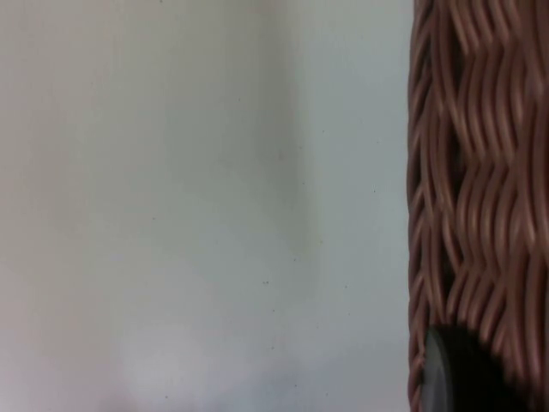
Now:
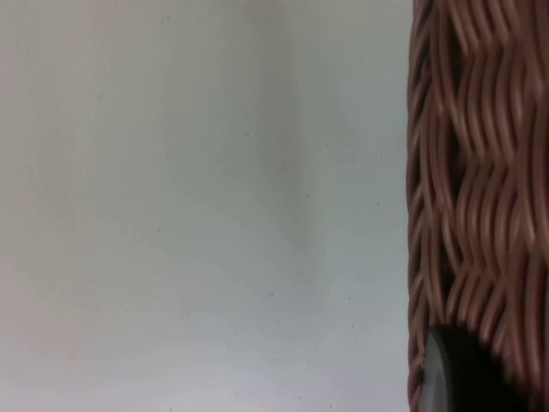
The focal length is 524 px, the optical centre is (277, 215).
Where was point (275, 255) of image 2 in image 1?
[272, 245]
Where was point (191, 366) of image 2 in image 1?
[188, 356]
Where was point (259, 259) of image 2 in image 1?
[256, 249]
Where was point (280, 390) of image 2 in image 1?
[277, 380]
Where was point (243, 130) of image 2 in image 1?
[239, 119]
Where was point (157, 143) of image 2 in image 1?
[152, 132]
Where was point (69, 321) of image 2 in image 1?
[65, 311]
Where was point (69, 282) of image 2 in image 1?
[64, 273]
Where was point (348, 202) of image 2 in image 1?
[346, 191]
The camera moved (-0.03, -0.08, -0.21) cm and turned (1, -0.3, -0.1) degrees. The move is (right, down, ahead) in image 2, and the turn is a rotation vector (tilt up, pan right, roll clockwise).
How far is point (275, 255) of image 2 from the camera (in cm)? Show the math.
In image 1: (272, 245)
Lens distortion: small
With the camera's turn undone = (272, 245) rotated by (-1, 0.3, 0.1) degrees = (275, 254)
Parallax in y = 254 - 255 = -1 px, too small to triangulate
Depth by eye ≈ 35.2 cm
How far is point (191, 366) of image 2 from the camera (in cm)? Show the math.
In image 1: (188, 356)
Lens distortion: small
With the camera's turn undone = (188, 356) rotated by (-1, 0.3, 0.1) degrees = (190, 366)
Parallax in x = 190 - 191 = -1 px, too small to triangulate
Depth by eye ≈ 32.2 cm
